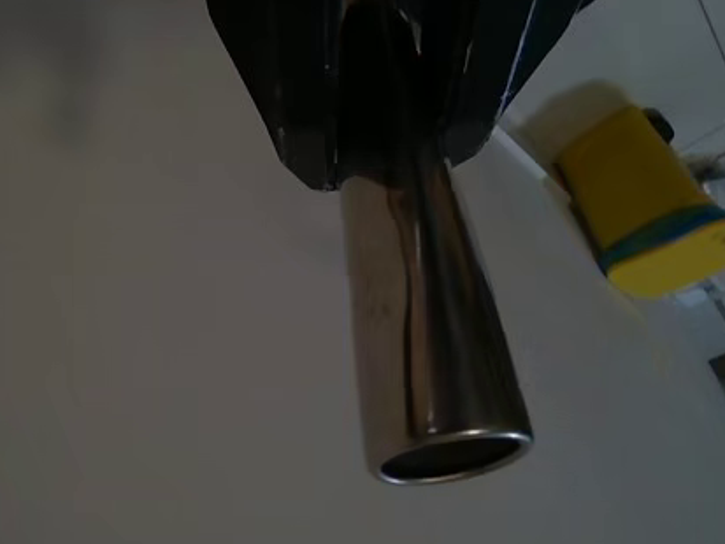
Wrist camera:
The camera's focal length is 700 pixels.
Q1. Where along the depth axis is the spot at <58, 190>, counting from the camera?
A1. 12.1 inches.

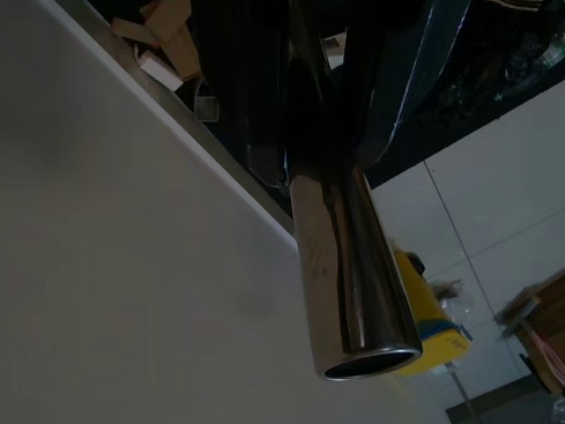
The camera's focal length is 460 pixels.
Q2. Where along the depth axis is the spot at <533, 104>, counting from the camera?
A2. 41.0 inches.

